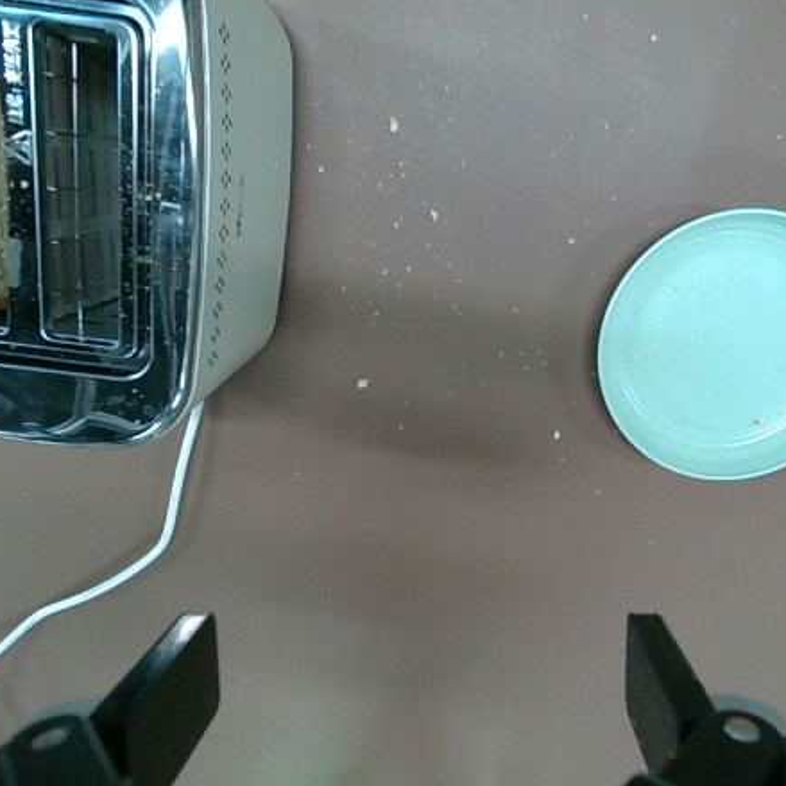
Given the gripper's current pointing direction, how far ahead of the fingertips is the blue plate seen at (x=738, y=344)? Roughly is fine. 0.35 m.
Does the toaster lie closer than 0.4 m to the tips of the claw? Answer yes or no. Yes.
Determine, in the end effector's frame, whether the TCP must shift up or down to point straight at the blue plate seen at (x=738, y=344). Up.
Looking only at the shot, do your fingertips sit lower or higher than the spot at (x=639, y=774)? Higher.
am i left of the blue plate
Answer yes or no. Yes.
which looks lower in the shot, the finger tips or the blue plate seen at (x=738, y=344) The finger tips.
